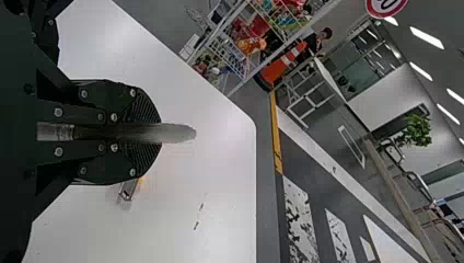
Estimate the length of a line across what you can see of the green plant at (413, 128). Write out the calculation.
Real span ≈ 84.5 cm
Edges: (413, 114), (413, 145)
Span in pixels = 145 - 114 = 31 px
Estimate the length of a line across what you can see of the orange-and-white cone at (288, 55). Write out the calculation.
Real span ≈ 66.6 cm
Edges: (265, 79), (302, 42)
Span in pixels = √((302 - 265)² + (79 - 42)²) = 52 px
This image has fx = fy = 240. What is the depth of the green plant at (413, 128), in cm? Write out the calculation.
Distance = focal length × real span / span in pixels = 240 × 84.5 / 31 = 654.2 cm
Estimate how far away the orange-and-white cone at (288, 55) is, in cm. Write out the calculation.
Distance = focal length × real span / span in pixels = 240 × 66.6 / 52 = 307.4 cm
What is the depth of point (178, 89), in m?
0.567
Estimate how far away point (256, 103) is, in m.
2.889
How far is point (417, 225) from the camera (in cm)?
505.9
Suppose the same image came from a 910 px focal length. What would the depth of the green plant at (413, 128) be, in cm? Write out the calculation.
Distance = focal length × real span / span in pixels = 910 × 84.5 / 31 = 2480.5 cm
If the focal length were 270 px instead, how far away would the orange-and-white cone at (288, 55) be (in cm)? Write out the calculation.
Distance = focal length × real span / span in pixels = 270 × 66.6 / 52 = 345.8 cm
